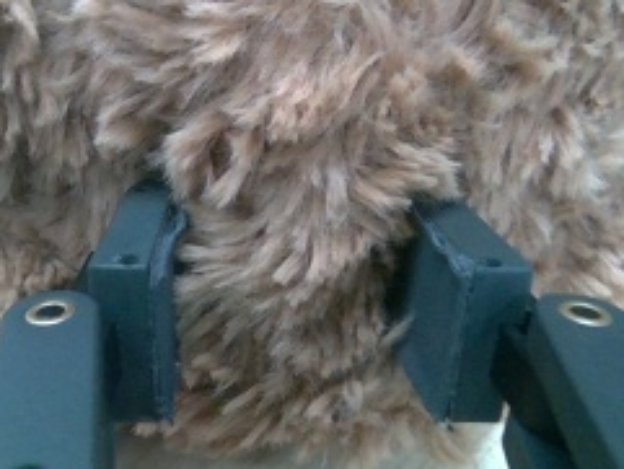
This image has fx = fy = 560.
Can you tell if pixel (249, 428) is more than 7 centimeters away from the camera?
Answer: yes
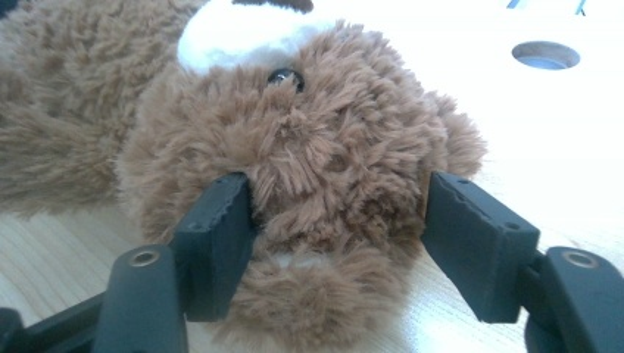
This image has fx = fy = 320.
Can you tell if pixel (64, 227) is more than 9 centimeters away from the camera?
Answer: yes
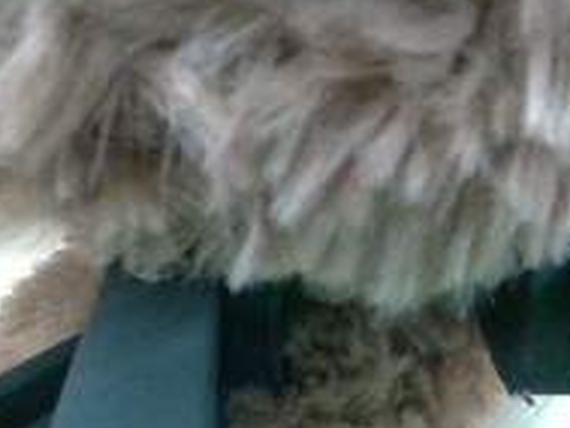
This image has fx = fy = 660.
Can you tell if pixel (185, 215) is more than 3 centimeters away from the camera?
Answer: yes
